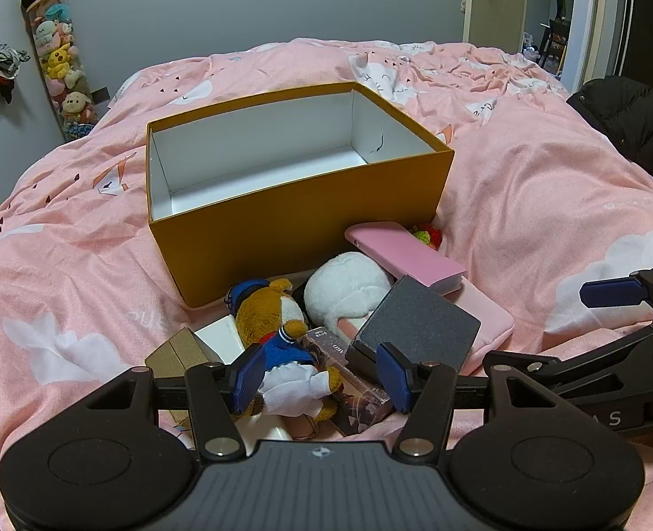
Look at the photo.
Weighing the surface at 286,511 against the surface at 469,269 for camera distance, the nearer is the surface at 286,511.
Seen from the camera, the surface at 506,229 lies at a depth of 0.303 metres.
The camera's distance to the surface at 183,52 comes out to 1.559 metres.
